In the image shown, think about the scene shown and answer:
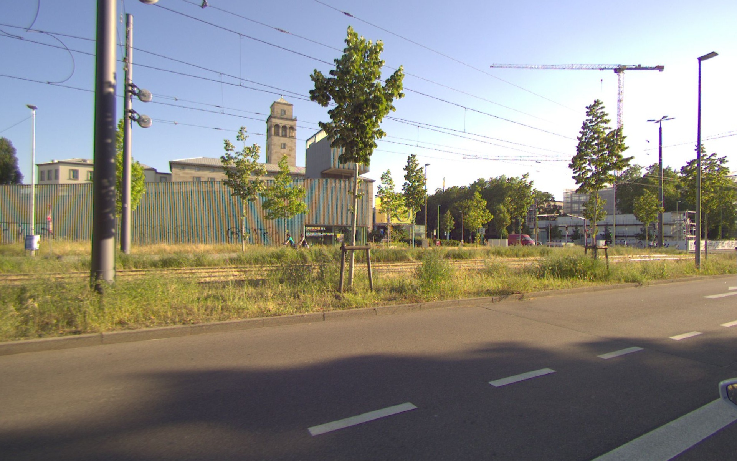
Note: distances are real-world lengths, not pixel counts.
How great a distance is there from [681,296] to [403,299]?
7.37 meters

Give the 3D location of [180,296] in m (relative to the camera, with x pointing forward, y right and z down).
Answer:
(7.03, -3.54, 1.12)

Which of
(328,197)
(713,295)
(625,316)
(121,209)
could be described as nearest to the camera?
(625,316)

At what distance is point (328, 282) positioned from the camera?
8.22 metres

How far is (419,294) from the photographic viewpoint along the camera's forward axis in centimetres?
771

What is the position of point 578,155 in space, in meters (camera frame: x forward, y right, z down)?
(13.59, 7.44, -2.69)

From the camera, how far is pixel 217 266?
1396cm

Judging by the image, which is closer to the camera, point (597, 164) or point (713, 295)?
point (713, 295)

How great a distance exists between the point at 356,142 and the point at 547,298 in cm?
541

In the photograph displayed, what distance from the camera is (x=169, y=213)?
3404 centimetres

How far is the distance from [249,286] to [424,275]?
162 inches

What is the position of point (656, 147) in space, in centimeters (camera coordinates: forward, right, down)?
(4230, 3186, -923)

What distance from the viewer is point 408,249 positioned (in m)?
20.5

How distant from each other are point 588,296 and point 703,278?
25.4 ft

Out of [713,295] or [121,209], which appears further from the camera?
[121,209]

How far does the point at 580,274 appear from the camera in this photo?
1193 cm

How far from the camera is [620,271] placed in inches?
473

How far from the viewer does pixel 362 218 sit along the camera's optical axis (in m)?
42.9

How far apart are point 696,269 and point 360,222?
31.3 meters

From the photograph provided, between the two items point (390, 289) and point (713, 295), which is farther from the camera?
point (713, 295)

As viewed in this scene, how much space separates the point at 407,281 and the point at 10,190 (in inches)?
1387

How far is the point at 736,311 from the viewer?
7846 millimetres

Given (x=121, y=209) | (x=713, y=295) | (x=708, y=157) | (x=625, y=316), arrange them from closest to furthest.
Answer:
1. (x=625, y=316)
2. (x=713, y=295)
3. (x=708, y=157)
4. (x=121, y=209)
